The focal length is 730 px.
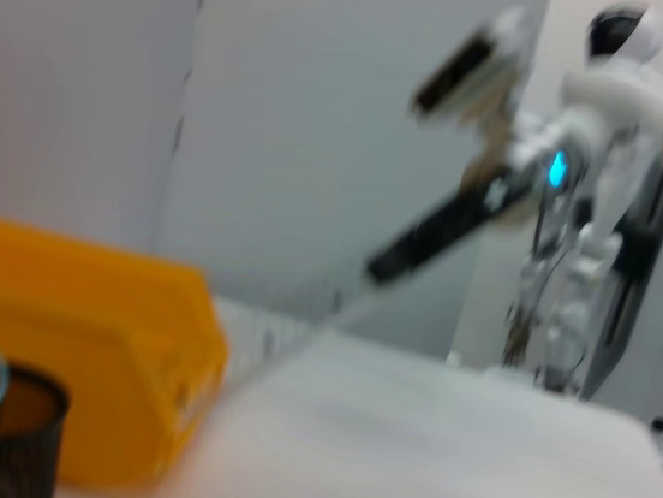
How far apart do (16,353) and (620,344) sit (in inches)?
70.45

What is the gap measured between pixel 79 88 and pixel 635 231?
1570 mm

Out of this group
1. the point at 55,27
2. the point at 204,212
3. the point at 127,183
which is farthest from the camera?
the point at 204,212

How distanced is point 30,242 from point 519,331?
205.4 cm

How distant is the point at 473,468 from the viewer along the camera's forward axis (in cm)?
59.1

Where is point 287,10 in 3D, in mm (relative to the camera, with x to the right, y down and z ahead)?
(-51, -280, 869)

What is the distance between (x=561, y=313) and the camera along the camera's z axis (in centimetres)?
184.3

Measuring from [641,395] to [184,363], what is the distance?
5.661 ft

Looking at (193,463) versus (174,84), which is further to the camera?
(174,84)

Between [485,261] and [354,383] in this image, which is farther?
[485,261]

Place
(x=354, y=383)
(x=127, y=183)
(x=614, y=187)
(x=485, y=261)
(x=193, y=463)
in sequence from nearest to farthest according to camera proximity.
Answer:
(x=193, y=463)
(x=354, y=383)
(x=127, y=183)
(x=614, y=187)
(x=485, y=261)

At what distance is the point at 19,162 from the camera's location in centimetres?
60.7

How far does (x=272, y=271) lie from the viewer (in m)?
0.93

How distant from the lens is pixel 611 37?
1928 mm

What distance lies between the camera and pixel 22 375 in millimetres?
365

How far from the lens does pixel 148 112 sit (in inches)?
32.01

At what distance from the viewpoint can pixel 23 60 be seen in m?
0.58

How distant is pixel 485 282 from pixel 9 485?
2298 mm

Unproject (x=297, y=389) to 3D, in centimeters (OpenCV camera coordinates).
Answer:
(-3.1, 12.8, 66.6)

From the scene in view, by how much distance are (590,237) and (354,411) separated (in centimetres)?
129.3

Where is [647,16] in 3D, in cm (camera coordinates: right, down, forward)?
(80.4, -59.1, 188.8)

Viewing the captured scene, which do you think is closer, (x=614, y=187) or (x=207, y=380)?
(x=207, y=380)

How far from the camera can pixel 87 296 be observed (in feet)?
1.79
